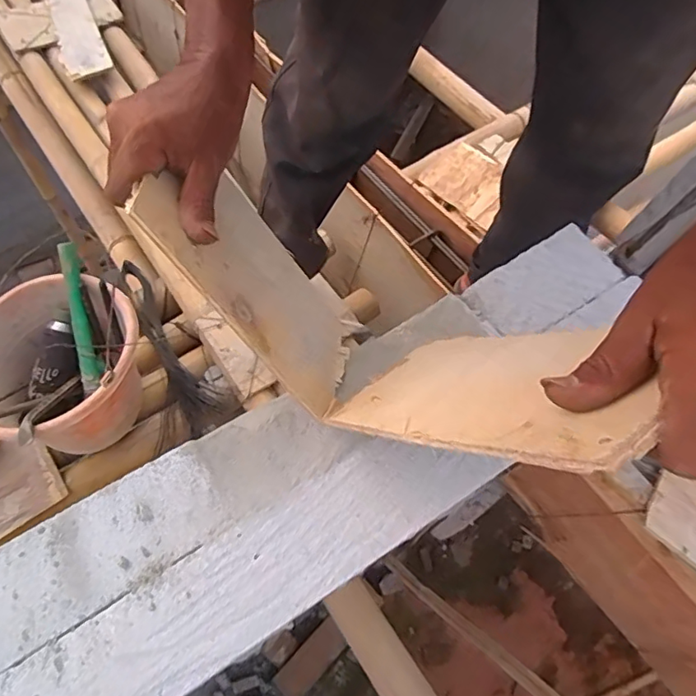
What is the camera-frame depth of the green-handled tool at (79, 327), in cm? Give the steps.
Opposite edges: (68, 242), (97, 389)
Actual size parallel to the image plane ≈ 24.1 cm
Size in pixels = √((97 - 68)² + (389 - 242)²) = 150 px
Focal length ≈ 550 px
Distance from the camera = focal length × actual size / size in pixels = 550 × 24.1 / 150 = 88.4 cm
